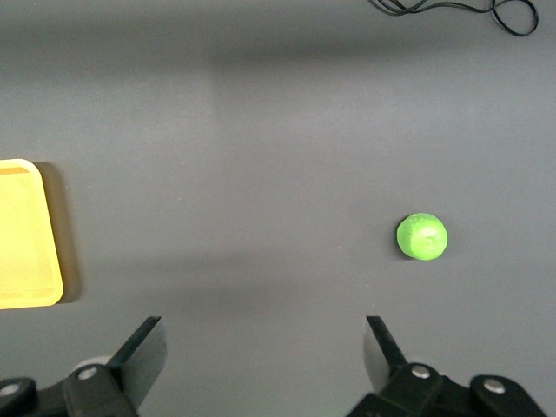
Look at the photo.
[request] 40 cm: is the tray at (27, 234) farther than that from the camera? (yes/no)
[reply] Yes
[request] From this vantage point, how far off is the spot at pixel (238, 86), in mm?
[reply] Depth: 555 mm.
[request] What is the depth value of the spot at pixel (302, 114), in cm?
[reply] It's roughly 55.7 cm from the lens.
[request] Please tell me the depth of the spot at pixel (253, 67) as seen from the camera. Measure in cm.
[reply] 55.0 cm from the camera.
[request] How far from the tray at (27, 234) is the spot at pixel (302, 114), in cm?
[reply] Approximately 54.2 cm.
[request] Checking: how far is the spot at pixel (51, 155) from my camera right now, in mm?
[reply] The spot at pixel (51, 155) sits about 587 mm away.
